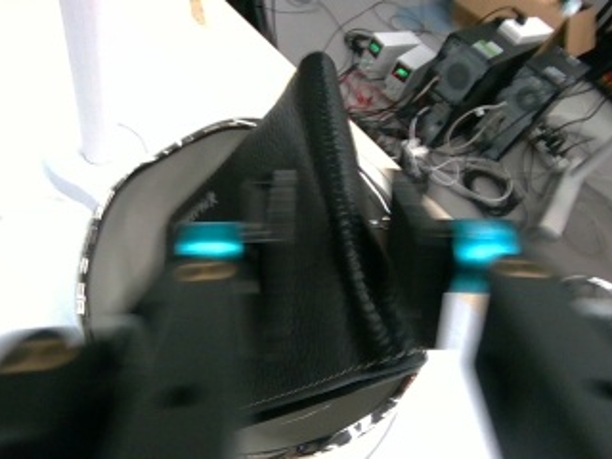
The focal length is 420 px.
(1) Which is farther from the spot the photo was taken from, pixel (x=507, y=54) or pixel (x=102, y=209)?
[A] pixel (x=507, y=54) [B] pixel (x=102, y=209)
Solution: A
(2) How far is pixel (x=563, y=102) from me, looking through this camera?
[A] 2010 mm [B] 3761 mm [C] 1074 mm [D] 7038 mm
Solution: A
(3) From where the camera stands, is pixel (x=226, y=121) or pixel (x=148, y=94) closer?
[A] pixel (x=226, y=121) [B] pixel (x=148, y=94)
Solution: A
(4) Does pixel (x=505, y=136) or pixel (x=224, y=83) sit farther from the camera?
[A] pixel (x=224, y=83) [B] pixel (x=505, y=136)
Solution: B
(5) Straight-line distance, pixel (x=505, y=136) to pixel (x=563, y=102)?
[A] 350 mm [B] 229 mm [C] 818 mm [D] 535 mm
Solution: C
(6) Give the 3D distance separating pixel (x=148, y=94) and pixel (x=507, y=54).
[A] 4162 mm [B] 1295 mm [C] 2322 mm
Solution: B
